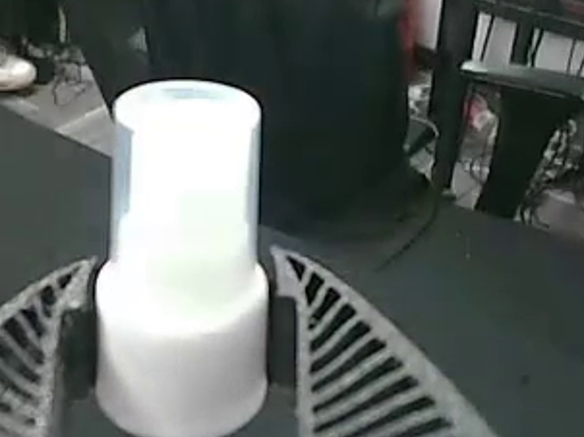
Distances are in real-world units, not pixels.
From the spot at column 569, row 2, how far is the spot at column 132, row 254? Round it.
Approximately 46 inches

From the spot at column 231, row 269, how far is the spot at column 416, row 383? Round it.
Approximately 1 inch

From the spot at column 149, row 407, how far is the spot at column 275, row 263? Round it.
Approximately 1 inch

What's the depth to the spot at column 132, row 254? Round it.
Approximately 4 inches

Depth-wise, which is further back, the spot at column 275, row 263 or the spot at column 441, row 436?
The spot at column 275, row 263

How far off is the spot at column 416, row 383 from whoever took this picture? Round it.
Approximately 4 inches

